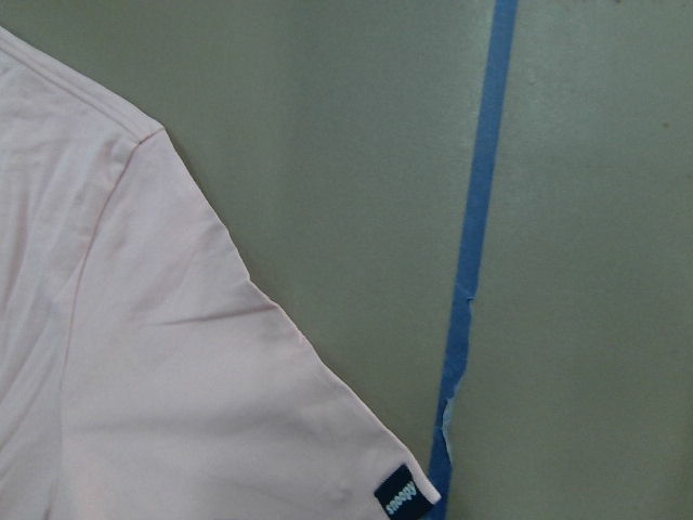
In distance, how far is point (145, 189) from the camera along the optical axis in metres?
0.249

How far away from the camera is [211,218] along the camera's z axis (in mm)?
244

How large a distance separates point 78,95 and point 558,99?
0.239 meters

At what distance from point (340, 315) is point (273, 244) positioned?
0.154 ft

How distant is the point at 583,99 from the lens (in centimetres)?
22.9

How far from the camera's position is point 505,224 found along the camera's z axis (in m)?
0.227

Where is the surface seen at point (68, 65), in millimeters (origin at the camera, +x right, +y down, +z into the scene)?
(-147, -102, 264)

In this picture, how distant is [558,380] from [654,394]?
40mm

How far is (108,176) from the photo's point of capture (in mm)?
253

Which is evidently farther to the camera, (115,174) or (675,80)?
(115,174)

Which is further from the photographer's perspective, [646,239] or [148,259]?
[148,259]

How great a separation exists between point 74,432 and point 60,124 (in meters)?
0.156

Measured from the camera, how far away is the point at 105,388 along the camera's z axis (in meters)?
0.240

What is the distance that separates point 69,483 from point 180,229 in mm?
131

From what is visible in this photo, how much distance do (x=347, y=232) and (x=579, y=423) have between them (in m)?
0.131

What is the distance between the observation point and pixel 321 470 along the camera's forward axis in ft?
0.734

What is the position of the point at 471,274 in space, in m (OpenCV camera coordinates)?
(0.056, 0.007, 0.226)

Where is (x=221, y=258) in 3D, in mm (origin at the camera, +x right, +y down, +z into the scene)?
(-61, 0, 241)

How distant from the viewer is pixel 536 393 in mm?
217

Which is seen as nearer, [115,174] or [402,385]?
[402,385]

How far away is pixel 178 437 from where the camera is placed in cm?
23.4
